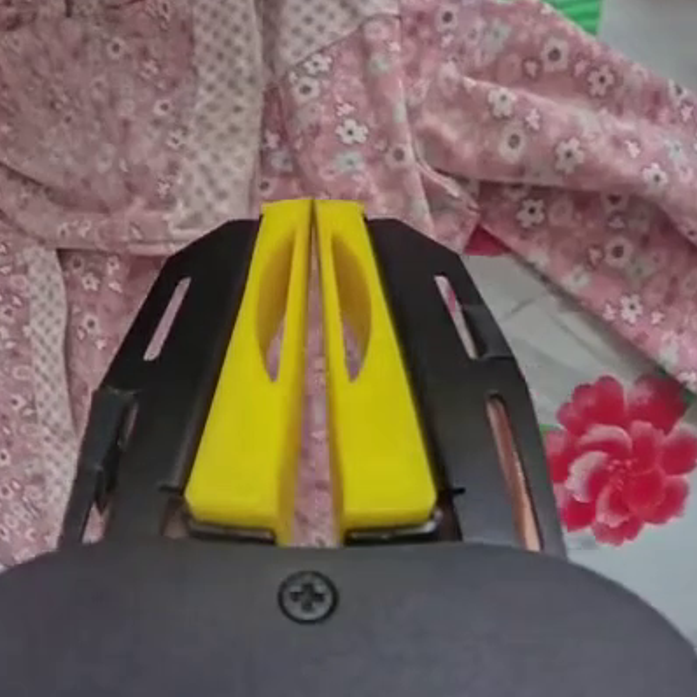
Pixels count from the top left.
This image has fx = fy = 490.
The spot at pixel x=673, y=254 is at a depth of 21.4 cm.
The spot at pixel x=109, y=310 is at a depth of 28.8 cm.
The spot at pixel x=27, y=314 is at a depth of 30.4 cm.
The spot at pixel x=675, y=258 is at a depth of 21.4 cm.
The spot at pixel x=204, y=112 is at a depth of 25.0 cm.
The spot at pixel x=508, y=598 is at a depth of 5.4 cm.
